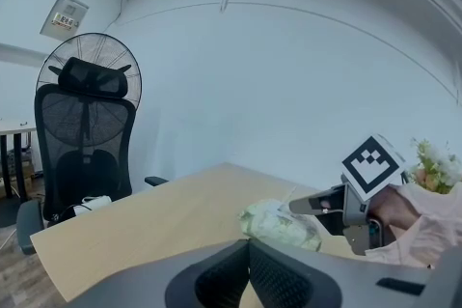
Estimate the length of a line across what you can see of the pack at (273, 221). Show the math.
Physical size ≈ 15.8 cm
Edges: (240, 215), (318, 229)
Size in pixels = sqrt((318 - 240)^2 + (229 - 215)^2) = 79 px
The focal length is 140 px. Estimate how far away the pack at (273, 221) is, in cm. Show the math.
Distance = focal length * physical size / size in pixels = 140 * 15.8 / 79 = 28.0 cm
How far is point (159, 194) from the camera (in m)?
0.335
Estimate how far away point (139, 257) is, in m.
0.158
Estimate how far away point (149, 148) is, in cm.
114.2
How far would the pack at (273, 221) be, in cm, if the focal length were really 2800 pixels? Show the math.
Distance = focal length * physical size / size in pixels = 2800 * 15.8 / 79 = 560.0 cm
